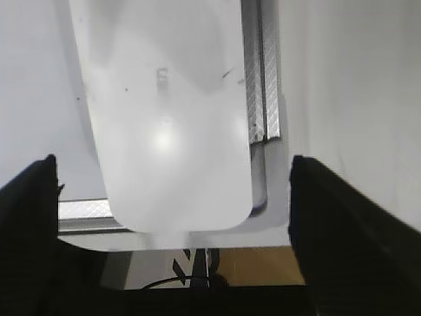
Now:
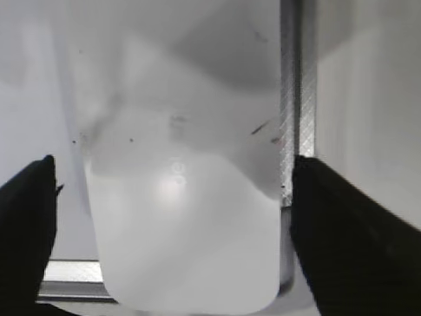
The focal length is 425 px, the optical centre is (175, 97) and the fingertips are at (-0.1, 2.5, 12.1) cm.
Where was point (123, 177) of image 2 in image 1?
[123, 125]
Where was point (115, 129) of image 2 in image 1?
[112, 85]
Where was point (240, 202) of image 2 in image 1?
[217, 138]
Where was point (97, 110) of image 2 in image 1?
[96, 70]
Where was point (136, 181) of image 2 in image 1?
[134, 129]
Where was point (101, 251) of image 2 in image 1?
[110, 190]
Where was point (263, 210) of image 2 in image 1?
[236, 145]
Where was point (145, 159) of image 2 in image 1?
[139, 109]
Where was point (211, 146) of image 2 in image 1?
[191, 92]
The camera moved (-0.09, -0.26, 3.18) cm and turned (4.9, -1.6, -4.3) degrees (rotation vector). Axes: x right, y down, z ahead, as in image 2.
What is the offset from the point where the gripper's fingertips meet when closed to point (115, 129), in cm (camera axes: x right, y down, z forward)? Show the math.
In image 1: (112, 85)
Lens distortion: small
Without the rotation = (112, 85) rotated by (-4.9, 1.6, 4.3) degrees = (124, 117)
Disparity in y = 117 - 129 = -12 px
Pixels from centre = 117 - 97 = 20 px
Depth = (focal length * move down - pixels from centre * move ahead) / disparity = (425 * (-0.26) - 20 * 3.18) / (-12) = (-110.5 - 63.6) / (-12) = -174.1 / (-12) = 14.5 cm
Right of the camera = (x - centre x) * depth / focal length = (115 - 175) * 14.5 / 425 = -2.0 cm
Down from the camera = (y - centre y) * depth / focal length = (129 - 97) * 14.5 / 425 = 1.1 cm
Offset = (right, down, depth) - fingertips = (-2.0, 1.1, 14.5) - (-0.1, 2.5, 12.1) = (-1.9, -1.4, 2.4) cm
Between the fingers? no
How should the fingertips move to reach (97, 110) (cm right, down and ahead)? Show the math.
In image 1: (96, 70)
Lens distortion: small
Without the rotation = (96, 70) rotated by (-4.9, 1.6, 4.3) degrees = (109, 101)
Disparity in x = 109 - 97 = 12 px
Pixels from centre = 109 - 175 = -66 px
Depth = (focal length * move right - pixels from centre * move ahead) / disparity = (425 * (-0.09) - (-66) * 3.18) / 12 = (-38.25 - (-209.88)) / 12 = 171.63 / 12 = 14.3 cm
Right of the camera = (x - centre x) * depth / focal length = (97 - 175) * 14.3 / 425 = -2.6 cm
Down from the camera = (y - centre y) * depth / focal length = (110 - 97) * 14.3 / 425 = 0.4 cm
Offset = (right, down, depth) - fingertips = (-2.6, 0.4, 14.3) - (-0.1, 2.5, 12.1) = (-2.5, -2.1, 2.2) cm
Between the fingers? no
